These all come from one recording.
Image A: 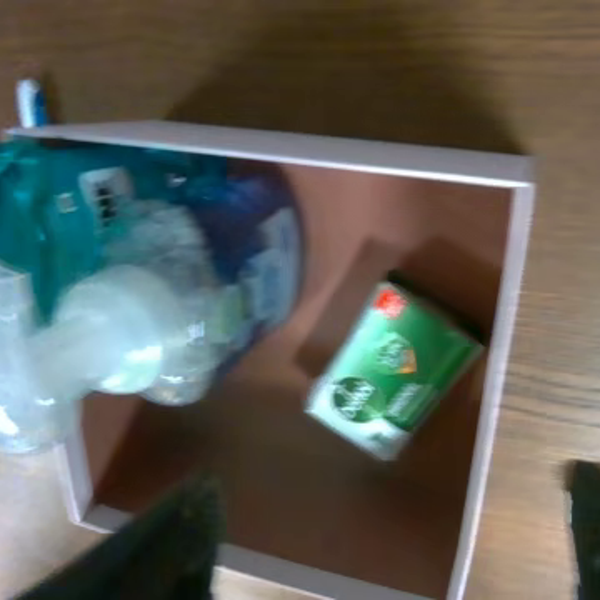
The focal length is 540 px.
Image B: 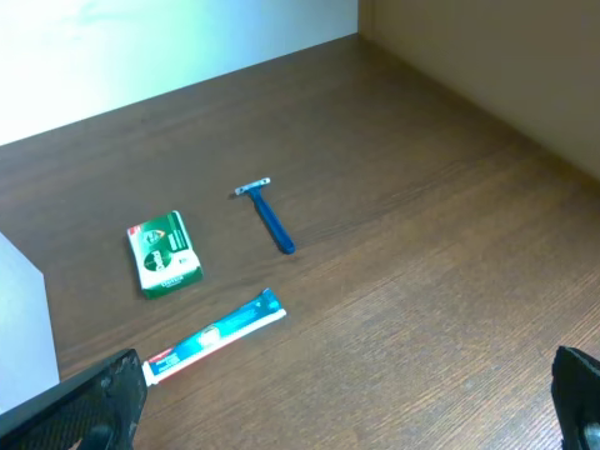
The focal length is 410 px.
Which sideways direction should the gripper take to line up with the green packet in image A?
right

